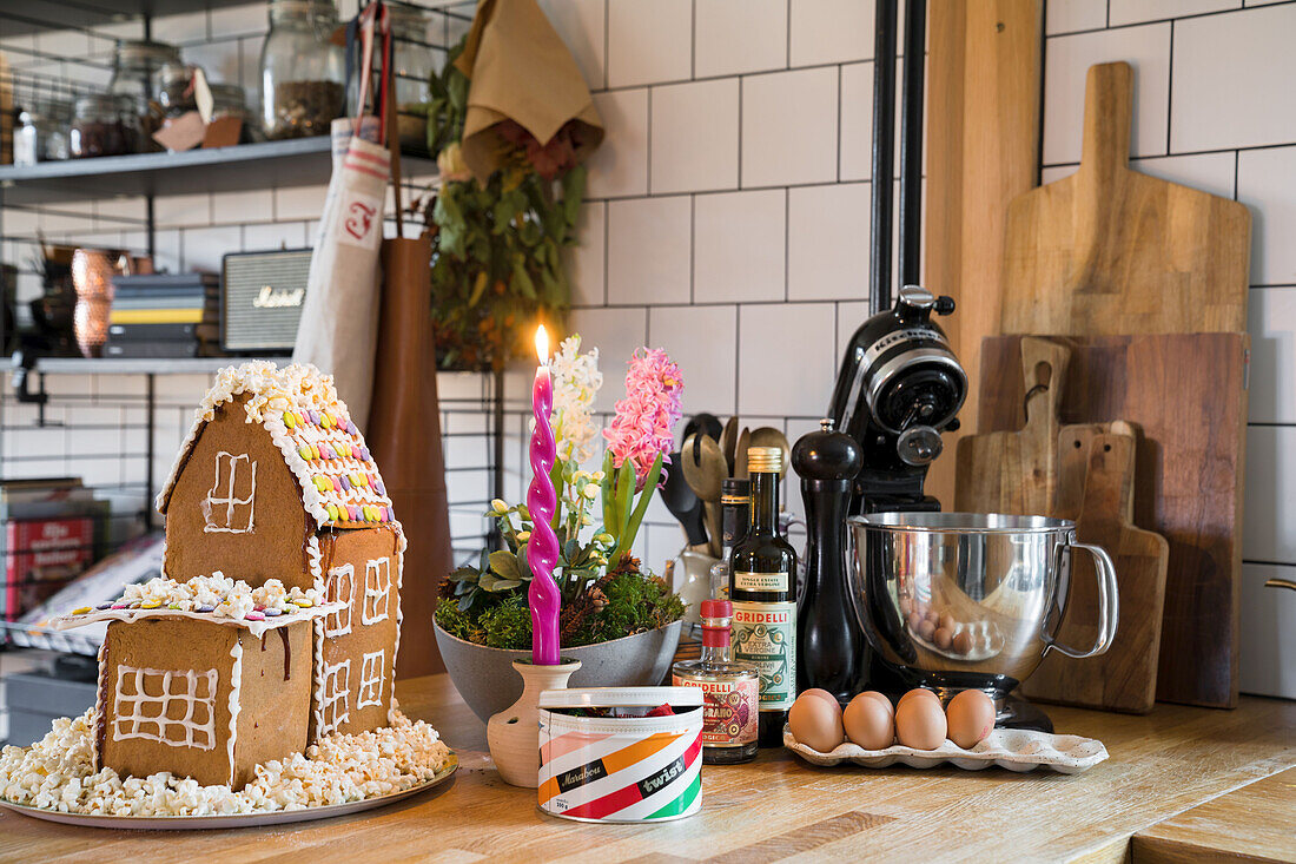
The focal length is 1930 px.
the olive oil bottle near (766, 598) - width (meters) ... 0.05
the olive oil bottle near (766, 598) maximum length (meters) ... 0.24
